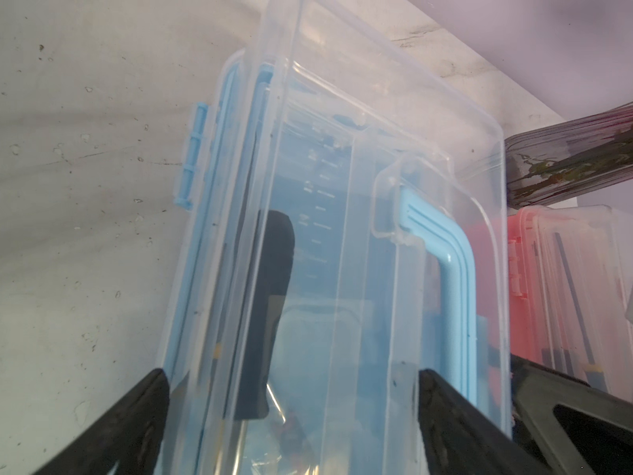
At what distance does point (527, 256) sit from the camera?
288mm

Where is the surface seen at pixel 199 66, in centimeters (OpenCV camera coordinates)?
(-8.8, -12.1, 19.3)

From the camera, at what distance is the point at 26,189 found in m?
0.14

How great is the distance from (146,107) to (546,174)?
1.521 feet

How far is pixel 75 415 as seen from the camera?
0.450 feet

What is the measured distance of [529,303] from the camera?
0.28m

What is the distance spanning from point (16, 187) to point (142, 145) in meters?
0.07

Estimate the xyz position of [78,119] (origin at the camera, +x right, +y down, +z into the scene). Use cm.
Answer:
(-14.5, -6.7, 15.0)

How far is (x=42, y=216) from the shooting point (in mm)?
137

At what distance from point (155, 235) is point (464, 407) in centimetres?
17.7

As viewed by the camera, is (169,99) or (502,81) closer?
(169,99)

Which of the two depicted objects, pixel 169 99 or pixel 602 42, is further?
pixel 602 42

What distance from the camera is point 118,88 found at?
16.3 centimetres

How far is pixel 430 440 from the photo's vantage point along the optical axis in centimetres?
9.3

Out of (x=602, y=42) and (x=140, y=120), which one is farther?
(x=602, y=42)

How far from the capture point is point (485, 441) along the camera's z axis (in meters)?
0.07

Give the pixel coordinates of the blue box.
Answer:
[333,246]

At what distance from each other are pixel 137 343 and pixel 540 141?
1.620 ft
